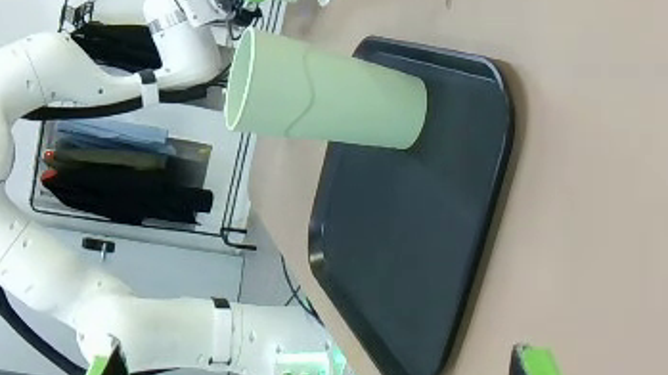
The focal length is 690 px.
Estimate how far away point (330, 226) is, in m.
0.753
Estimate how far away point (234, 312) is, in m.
1.030
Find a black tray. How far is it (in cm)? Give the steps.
Position in the image: (399, 232)
Opposite edges: (366, 348), (445, 51)
Span in pixels = √((445 - 366)² + (348 - 51)²) = 307 px
True span ≈ 26.3 cm
Distance from the camera = focal length × true span / span in pixels = 690 × 26.3 / 307 = 59.1 cm
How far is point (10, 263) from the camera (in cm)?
98.8
